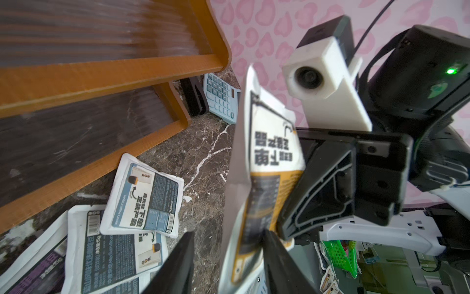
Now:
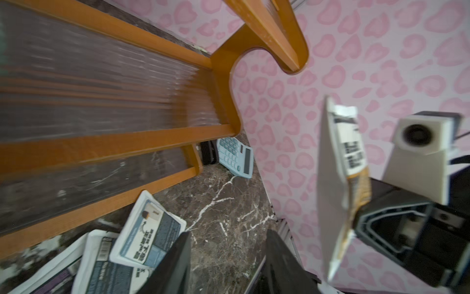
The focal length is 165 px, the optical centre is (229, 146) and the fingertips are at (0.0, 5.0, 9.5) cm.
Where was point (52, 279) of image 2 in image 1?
[38, 264]
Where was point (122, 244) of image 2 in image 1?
[113, 215]
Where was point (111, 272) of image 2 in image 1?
[109, 243]
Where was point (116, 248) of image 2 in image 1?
[106, 220]
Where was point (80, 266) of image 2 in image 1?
[68, 246]
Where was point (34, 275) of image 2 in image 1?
[12, 265]
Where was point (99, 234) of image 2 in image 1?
[82, 210]
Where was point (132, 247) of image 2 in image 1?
[125, 215]
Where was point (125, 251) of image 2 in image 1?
[118, 221]
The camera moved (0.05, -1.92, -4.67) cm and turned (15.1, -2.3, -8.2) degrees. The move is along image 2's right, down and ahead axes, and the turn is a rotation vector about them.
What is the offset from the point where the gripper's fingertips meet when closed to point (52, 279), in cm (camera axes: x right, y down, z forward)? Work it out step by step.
Same point in image 1: (38, 264)
Lens distortion: small
With the camera's turn undone = (38, 264) rotated by (-15.1, 2.3, 8.2) degrees = (-10, 299)
Shift in x = -10 - 52 = -62 px
Pixels from centre = -10 - 229 = -239 px
Depth = (focal length * move right - pixels from centre * move ahead) / shift = (165 * 0.05 - (-239) * (-4.67)) / (-62) = (8.25 - 1116.13) / (-62) = -1107.88 / (-62) = 17.9 cm
Right of the camera ~ -19.3 cm
Down from the camera ~ 13.6 cm
Offset = (right, down, depth) - fingertips = (-19.3, 13.6, 17.9) - (0.0, 5.0, 9.5) = (-19.3, 8.6, 8.4) cm
If I closed now, would that point be between the fingertips? no
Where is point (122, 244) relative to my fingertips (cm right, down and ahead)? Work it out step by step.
Same point in image 1: (113, 215)
Lens distortion: small
With the camera's turn undone = (113, 215) rotated by (-15.1, 2.3, 8.2) degrees = (94, 250)
Shift in x = 94 - 122 = -28 px
Pixels from centre = 94 - 229 = -135 px
Depth = (focal length * move right - pixels from centre * move ahead) / shift = (165 * 0.05 - (-135) * (-4.67)) / (-28) = (8.25 - 630.45) / (-28) = -622.2 / (-28) = 22.2 cm
Right of the camera ~ -14.4 cm
Down from the camera ~ 12.4 cm
Offset = (right, down, depth) - fingertips = (-14.4, 12.4, 22.2) - (0.0, 5.0, 9.5) = (-14.4, 7.4, 12.7) cm
If I closed now, would that point be between the fingertips? no
